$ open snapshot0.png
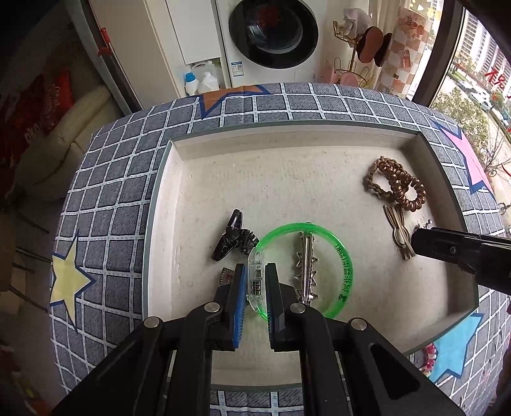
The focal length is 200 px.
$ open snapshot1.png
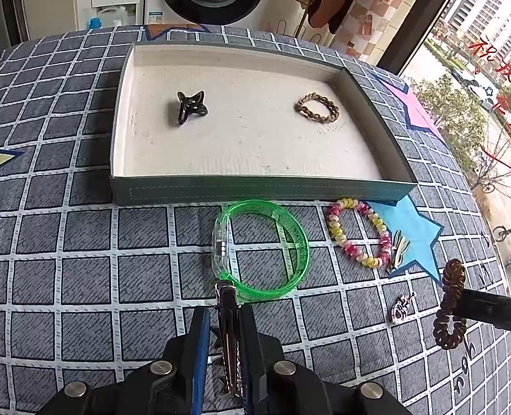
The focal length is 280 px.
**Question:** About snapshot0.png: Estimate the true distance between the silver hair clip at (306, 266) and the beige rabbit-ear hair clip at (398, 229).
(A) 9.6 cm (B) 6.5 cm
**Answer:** (A) 9.6 cm

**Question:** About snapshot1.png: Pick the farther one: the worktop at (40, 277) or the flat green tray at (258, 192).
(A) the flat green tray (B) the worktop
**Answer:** (A) the flat green tray

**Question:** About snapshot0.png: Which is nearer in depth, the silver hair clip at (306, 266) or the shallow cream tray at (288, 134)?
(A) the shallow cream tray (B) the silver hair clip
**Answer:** (B) the silver hair clip

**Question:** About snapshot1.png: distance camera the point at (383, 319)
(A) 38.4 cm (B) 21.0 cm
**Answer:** (B) 21.0 cm

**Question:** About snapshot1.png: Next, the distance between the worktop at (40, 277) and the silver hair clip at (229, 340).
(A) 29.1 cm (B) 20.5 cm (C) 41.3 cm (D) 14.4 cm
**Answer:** (D) 14.4 cm

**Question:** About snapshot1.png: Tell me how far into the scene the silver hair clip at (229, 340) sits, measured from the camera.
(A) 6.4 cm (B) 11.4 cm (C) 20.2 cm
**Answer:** (B) 11.4 cm

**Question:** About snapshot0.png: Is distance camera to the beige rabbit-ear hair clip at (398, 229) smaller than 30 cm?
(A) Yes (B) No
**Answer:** (A) Yes

